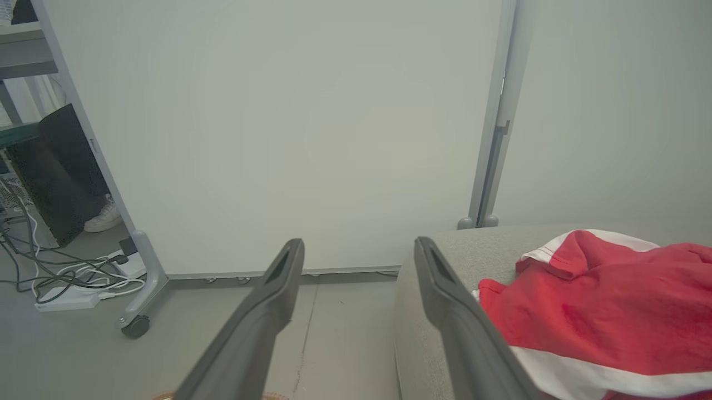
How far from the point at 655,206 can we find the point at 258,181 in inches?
45.10

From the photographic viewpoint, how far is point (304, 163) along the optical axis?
2.300ft

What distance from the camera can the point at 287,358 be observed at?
0.68 m

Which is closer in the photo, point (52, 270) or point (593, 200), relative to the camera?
point (593, 200)

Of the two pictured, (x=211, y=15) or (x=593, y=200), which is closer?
(x=211, y=15)

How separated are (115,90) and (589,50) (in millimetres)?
1079

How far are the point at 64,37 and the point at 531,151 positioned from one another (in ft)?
3.69

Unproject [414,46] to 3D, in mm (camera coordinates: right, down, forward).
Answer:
(125, -382, 584)

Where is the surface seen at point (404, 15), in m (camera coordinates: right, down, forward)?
(0.099, -0.430, 0.554)

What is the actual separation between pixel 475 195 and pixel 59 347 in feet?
4.08

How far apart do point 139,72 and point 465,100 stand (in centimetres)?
74.5

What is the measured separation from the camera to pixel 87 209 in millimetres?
1297

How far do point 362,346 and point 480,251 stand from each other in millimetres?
429

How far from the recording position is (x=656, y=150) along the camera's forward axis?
685 millimetres

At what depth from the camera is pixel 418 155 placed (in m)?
0.70

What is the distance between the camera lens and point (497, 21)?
56.4 centimetres

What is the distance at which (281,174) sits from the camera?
28.11 inches

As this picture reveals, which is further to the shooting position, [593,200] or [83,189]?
[83,189]

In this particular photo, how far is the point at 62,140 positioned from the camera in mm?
1152

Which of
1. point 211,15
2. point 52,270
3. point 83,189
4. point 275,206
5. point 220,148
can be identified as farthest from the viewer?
point 83,189

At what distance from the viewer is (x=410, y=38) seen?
1.888 feet

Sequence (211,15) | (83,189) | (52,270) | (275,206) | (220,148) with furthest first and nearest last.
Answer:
1. (83,189)
2. (52,270)
3. (275,206)
4. (220,148)
5. (211,15)

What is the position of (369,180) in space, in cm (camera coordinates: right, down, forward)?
(3.4, -11.2, 73.0)
